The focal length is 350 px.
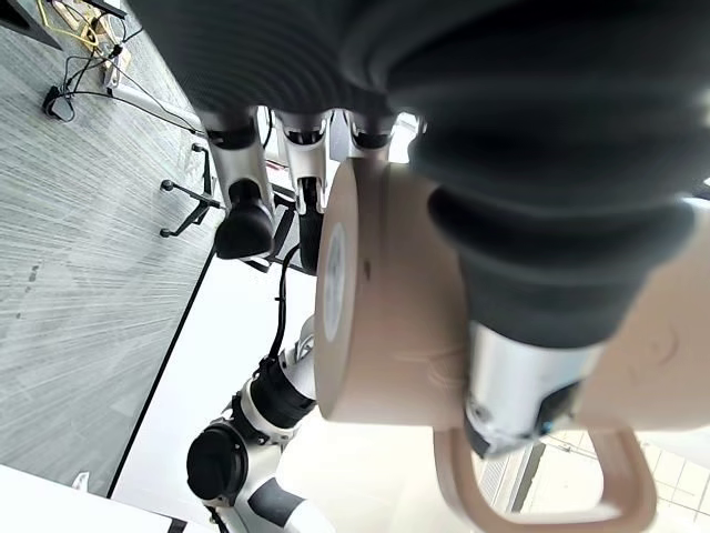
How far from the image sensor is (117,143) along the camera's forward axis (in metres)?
1.368

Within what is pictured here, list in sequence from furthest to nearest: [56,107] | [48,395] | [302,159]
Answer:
[48,395] > [56,107] > [302,159]

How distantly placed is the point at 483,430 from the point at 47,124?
144.5 cm

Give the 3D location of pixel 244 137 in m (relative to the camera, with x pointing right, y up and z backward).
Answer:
(-0.039, 0.050, -0.117)

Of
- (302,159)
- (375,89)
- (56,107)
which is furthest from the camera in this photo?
(56,107)

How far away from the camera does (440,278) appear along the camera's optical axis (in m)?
0.080

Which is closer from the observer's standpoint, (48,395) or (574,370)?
(574,370)

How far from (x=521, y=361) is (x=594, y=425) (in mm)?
55

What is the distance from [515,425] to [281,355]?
289mm

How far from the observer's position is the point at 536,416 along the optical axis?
7.3 cm

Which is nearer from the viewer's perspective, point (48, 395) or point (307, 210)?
point (307, 210)

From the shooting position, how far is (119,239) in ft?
5.399

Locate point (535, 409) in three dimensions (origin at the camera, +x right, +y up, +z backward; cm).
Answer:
(3.6, -2.6, -7.1)

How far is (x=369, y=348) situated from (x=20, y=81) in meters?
1.327

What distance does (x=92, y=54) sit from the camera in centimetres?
107.8

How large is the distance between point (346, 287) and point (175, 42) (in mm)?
59

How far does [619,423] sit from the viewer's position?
96mm

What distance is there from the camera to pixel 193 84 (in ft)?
0.256

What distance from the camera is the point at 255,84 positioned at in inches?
2.87

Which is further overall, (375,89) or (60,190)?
(60,190)

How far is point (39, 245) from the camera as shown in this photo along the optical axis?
1180mm

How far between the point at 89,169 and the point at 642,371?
1.669 m

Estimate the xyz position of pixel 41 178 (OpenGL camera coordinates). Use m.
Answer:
(-1.004, 0.338, -1.079)
